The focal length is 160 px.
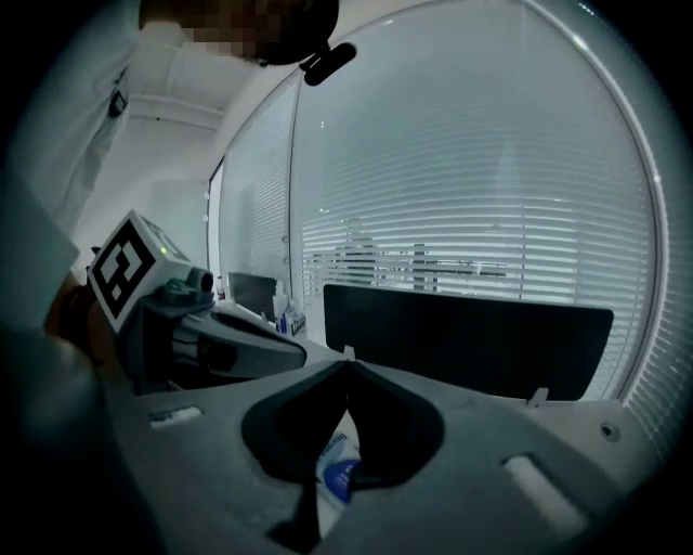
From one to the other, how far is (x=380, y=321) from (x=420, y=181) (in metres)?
0.366

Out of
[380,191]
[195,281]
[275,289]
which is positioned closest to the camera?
[195,281]

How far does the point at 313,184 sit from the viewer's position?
21.19 inches

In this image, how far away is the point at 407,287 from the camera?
388mm

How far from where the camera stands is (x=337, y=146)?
0.461 meters

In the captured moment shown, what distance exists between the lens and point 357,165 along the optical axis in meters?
0.430

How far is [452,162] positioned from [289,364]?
0.476 metres

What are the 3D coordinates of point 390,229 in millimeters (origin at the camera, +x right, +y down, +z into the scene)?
(111, -121, 403)

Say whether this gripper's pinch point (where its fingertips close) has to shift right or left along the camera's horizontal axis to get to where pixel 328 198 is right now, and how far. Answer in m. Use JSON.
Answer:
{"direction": "left", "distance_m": 0.054}

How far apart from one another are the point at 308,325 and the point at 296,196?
0.517 meters

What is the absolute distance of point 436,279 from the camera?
34.8 cm

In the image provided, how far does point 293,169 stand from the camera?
589 millimetres

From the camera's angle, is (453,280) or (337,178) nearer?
(453,280)

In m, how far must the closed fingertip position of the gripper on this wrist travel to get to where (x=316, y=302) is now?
0.491

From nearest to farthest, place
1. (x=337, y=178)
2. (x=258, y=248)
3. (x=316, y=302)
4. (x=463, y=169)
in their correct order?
(x=463, y=169)
(x=337, y=178)
(x=316, y=302)
(x=258, y=248)

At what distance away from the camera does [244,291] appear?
0.949m

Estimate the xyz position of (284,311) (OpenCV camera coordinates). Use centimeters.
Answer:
(-26.5, 14.9, 65.6)

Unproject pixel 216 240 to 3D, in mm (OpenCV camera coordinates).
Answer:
(-1443, -400, 1493)

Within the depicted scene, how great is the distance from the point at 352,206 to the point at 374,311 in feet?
1.004

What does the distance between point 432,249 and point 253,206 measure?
92.6 centimetres

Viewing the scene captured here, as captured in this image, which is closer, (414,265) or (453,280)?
(453,280)

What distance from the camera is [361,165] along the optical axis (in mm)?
425

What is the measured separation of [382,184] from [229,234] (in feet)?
4.145

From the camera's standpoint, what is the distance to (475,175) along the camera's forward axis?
26.9 cm

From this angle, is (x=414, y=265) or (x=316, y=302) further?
(x=316, y=302)

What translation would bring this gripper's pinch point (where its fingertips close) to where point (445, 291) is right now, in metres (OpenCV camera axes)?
(0.230, -0.020, 0.231)

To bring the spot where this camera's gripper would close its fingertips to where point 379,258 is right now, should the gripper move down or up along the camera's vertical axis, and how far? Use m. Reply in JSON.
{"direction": "up", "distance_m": 0.101}
